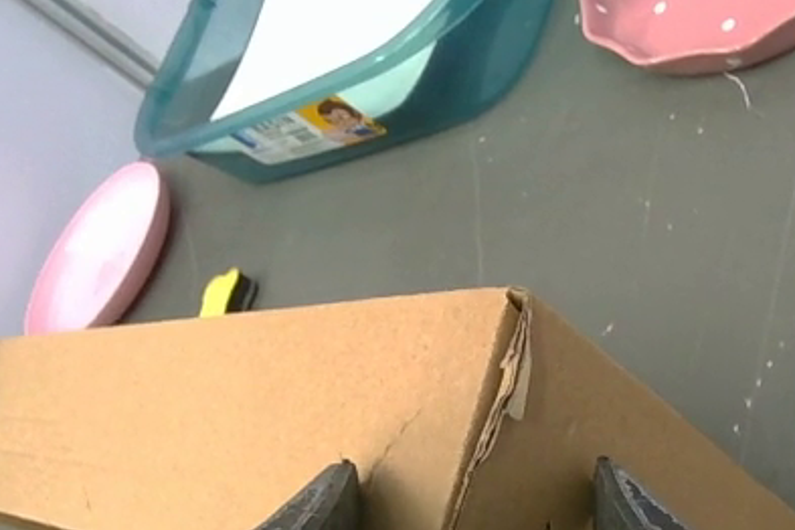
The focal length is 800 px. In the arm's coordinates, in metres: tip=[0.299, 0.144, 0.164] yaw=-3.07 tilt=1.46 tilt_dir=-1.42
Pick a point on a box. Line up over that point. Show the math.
Box: pixel (140, 437)
Where the gripper would land: (481, 482)
Offset right in the picture ≈ -0.093 m
Offset up in the picture ≈ 0.030 m
Picture right, in the arm's axes = (cos(yaw), sin(yaw)) = (cos(-3.07), sin(-3.07)) = (-0.997, -0.072)
Picture up, in the arm's axes = (-sin(yaw), cos(yaw)) = (0.072, -0.997)
Move = offset right × picture right + offset up × picture up = -0.093 × (-0.997, -0.072) + 0.030 × (0.072, -0.997) = (0.095, -0.023) m
New position = tip + move = (0.299, 0.144) + (0.095, -0.023) = (0.394, 0.121) m
Distance to move = √(0.095² + (-0.023)²) = 0.098 m
Lined up before the move (within 0.02 m)? 0.098 ≥ 0.02, so no
